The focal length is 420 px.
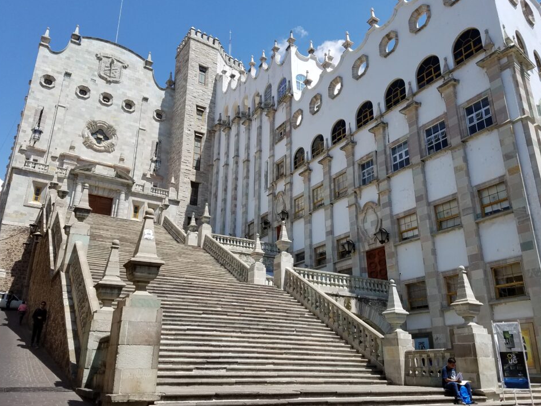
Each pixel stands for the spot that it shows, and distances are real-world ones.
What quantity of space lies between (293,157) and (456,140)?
517 inches

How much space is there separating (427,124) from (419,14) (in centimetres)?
656

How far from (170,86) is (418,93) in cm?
2910

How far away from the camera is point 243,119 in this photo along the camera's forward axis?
120 ft

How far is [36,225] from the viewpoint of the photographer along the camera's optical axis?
26483 millimetres

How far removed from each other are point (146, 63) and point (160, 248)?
86.8ft

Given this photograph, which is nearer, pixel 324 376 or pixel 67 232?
pixel 324 376

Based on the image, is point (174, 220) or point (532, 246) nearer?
point (532, 246)

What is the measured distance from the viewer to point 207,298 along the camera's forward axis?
46.4 ft

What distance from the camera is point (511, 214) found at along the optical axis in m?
15.6

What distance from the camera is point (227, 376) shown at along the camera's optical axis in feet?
30.9

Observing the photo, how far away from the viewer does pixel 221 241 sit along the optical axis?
82.3ft

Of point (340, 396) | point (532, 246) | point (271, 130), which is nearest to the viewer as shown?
point (340, 396)

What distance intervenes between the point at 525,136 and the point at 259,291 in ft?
38.7

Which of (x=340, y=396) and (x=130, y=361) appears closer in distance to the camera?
(x=130, y=361)

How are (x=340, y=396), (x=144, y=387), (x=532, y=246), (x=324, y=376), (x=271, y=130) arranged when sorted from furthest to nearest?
(x=271, y=130), (x=532, y=246), (x=324, y=376), (x=340, y=396), (x=144, y=387)

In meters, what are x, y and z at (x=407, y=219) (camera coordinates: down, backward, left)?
(0.80, -20.10, -6.62)

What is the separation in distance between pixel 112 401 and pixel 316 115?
23.8 m

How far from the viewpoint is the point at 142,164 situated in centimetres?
3771

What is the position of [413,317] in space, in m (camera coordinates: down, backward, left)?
(5.09, -18.56, -6.35)

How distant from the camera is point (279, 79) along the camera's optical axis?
33180 mm

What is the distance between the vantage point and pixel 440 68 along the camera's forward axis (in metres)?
20.1

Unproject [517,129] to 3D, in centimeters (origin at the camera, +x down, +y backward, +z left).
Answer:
(-284, -1608, -960)
